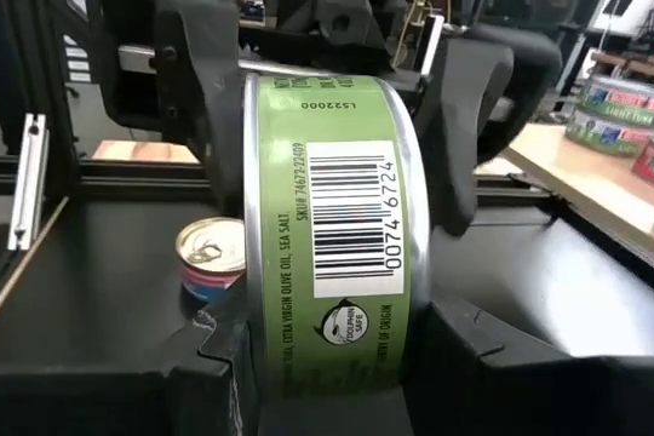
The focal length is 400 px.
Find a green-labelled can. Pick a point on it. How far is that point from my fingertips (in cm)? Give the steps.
Where the fingertips would meet: pixel (336, 282), depth ~ 10.9 cm
Green-labelled can: pixel (338, 225), depth ~ 7.1 cm
Forward = object depth - fingertip depth = 7.1 - 10.9 = -3.8 cm
Right of the fingertips ~ -0.3 cm
Down from the fingertips ~ -1.7 cm
Total distance = sqrt(forward**2 + right**2 + down**2) = sqrt((-3.8)**2 + (-0.3)**2 + (-1.7)**2) = 4.2 cm
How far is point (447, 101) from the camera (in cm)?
13.9
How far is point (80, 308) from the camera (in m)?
0.35
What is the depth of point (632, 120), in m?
0.39
